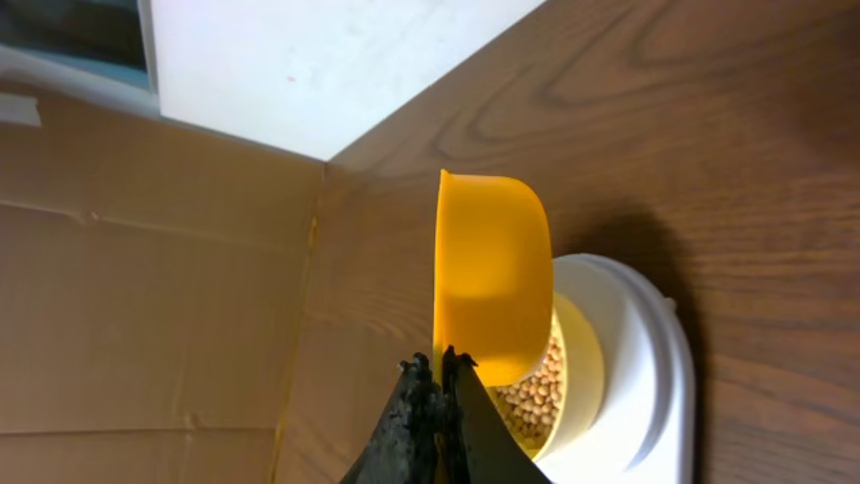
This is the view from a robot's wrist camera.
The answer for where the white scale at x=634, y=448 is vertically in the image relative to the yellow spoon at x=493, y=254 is down.
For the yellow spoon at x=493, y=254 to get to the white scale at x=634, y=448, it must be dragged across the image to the right.
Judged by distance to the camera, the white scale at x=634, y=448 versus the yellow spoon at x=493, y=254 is farther.
